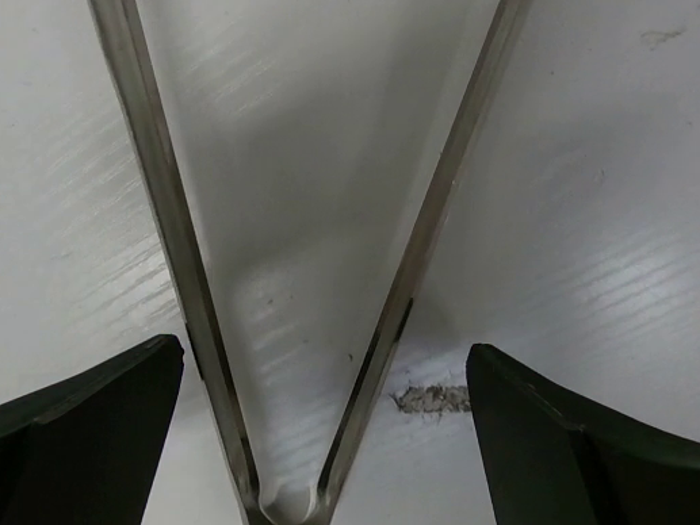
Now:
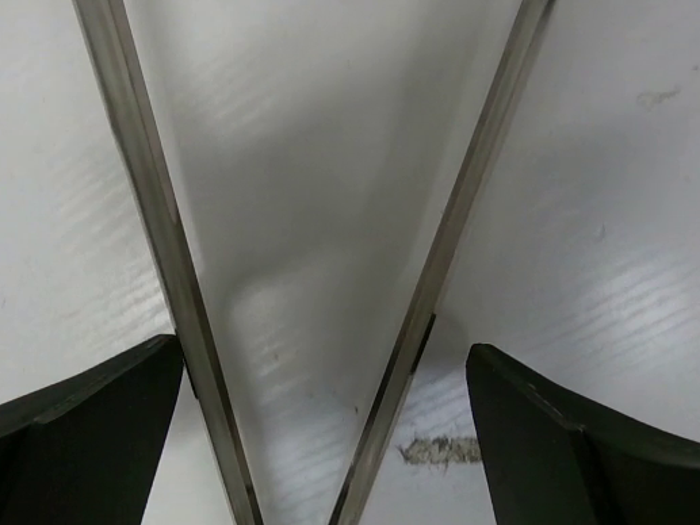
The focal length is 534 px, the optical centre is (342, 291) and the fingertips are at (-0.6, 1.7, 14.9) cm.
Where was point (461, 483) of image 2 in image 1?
[454, 433]
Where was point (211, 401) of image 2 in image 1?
[212, 370]
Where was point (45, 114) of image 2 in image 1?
[48, 85]
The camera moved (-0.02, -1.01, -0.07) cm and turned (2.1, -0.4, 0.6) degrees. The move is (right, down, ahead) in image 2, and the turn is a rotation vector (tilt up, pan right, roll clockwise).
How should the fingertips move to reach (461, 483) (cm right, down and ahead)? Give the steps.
Same point in image 1: (454, 433)
Lens distortion: small
With the camera's turn undone = (454, 433) rotated by (-2.1, 0.4, -0.6) degrees = (461, 453)
Shift in y = 453 - 483 = -30 px
Pixels from centre = 453 - 291 = 162 px
Depth = (focal length * move down - pixels from centre * move ahead) / shift = (534 * (-1.01) - 162 * (-0.07)) / (-30) = (-539.34 - (-11.34)) / (-30) = -528 / (-30) = 17.6 cm
Right of the camera = (x - centre x) * depth / focal length = (461 - 342) * 17.6 / 534 = 3.9 cm
Down from the camera = (y - centre y) * depth / focal length = (483 - 291) * 17.6 / 534 = 6.3 cm
From the fingertips = (right, down, depth) - fingertips = (3.9, 6.3, 17.6) - (-0.6, 1.7, 14.9) = (4.5, 4.6, 2.7) cm
Between the fingers? no
